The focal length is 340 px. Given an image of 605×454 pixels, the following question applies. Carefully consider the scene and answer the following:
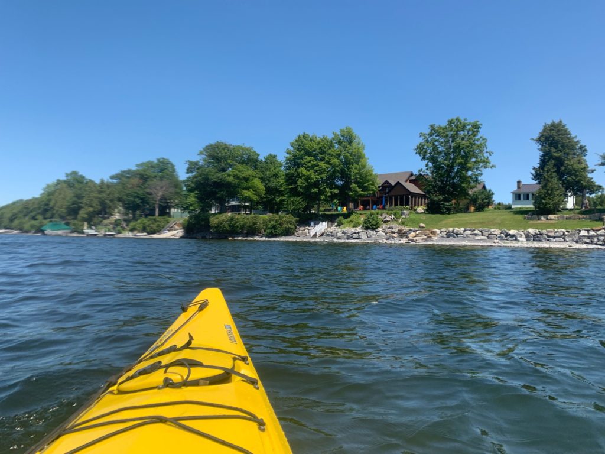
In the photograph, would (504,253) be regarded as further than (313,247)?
No

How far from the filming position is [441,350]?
4.87m

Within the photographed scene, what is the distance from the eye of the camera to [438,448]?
2.76m

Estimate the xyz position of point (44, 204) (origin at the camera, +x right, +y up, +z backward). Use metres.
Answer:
(-55.76, 4.79, -73.38)

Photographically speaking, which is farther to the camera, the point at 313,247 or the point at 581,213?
the point at 581,213

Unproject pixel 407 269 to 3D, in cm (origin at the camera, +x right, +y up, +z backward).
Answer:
(436, -175, -1404)

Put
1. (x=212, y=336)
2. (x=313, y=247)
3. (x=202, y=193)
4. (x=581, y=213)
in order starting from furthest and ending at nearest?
(x=202, y=193), (x=581, y=213), (x=313, y=247), (x=212, y=336)

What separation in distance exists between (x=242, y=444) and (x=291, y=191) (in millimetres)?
42884

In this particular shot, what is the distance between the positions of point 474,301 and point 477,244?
2070 centimetres

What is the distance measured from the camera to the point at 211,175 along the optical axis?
47.2 m

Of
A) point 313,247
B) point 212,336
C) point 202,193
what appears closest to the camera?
point 212,336

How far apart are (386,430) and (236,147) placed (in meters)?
55.2

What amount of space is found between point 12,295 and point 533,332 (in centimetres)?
1159

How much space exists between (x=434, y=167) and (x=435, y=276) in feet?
113

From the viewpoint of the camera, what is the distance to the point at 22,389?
367 centimetres

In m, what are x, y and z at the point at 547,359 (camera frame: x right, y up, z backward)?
(3.28, -1.77, -4.54)

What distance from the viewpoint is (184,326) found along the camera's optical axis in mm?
3941

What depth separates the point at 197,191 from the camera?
48.7m

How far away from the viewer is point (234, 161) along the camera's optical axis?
5312 cm

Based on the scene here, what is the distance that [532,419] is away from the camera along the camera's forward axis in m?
3.19

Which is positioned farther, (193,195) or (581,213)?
(193,195)

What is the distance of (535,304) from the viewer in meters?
7.71

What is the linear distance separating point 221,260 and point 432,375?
14.3 meters
